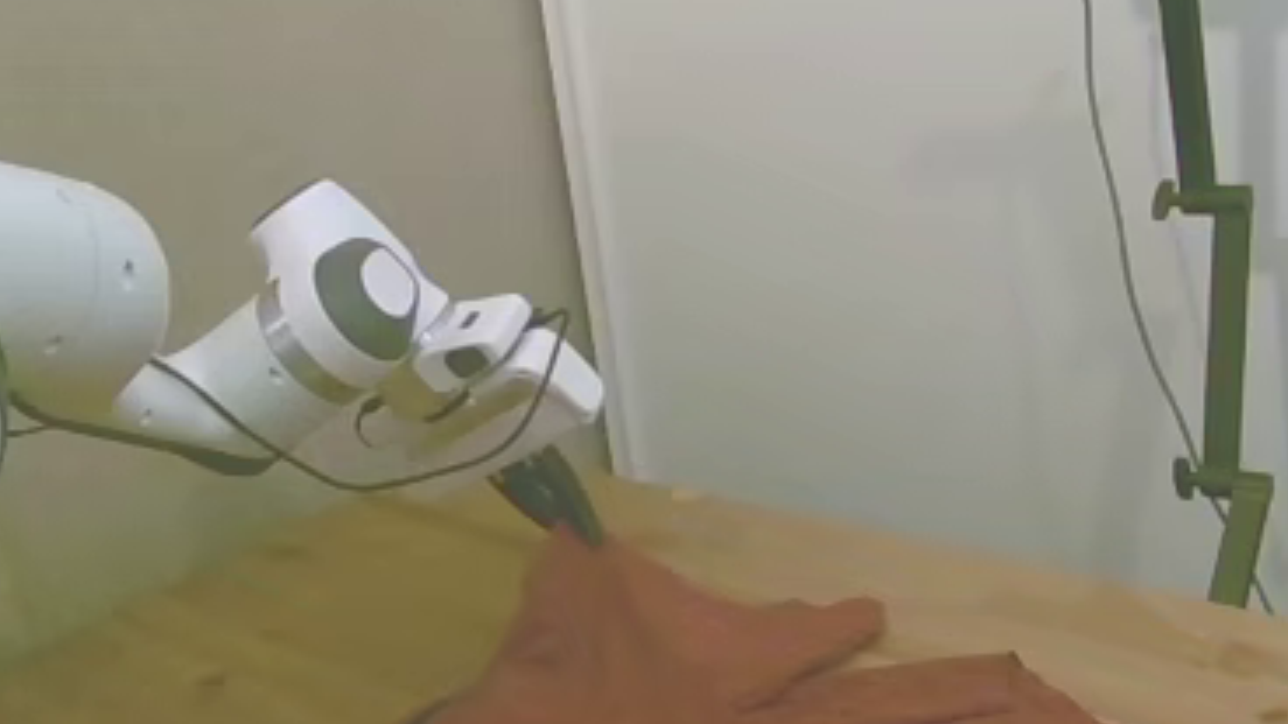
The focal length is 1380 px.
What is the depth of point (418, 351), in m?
0.976
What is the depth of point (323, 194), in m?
0.954
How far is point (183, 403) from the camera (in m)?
0.871
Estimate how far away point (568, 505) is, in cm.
105.1
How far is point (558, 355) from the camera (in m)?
0.985
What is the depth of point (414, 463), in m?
1.062
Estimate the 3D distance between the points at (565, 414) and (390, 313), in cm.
16.2
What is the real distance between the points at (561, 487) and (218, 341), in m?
0.285
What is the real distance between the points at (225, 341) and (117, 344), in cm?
20.5
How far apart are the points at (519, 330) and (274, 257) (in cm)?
17.5
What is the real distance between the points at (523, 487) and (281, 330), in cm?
25.7
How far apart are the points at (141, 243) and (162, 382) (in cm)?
18.4
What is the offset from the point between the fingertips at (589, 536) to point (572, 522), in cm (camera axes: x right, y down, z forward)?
-1.2, -1.4, -1.9
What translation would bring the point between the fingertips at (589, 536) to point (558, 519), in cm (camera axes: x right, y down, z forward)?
-2.3, -1.6, -1.6
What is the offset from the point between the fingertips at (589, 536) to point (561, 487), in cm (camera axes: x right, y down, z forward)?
-1.9, -4.3, -3.1
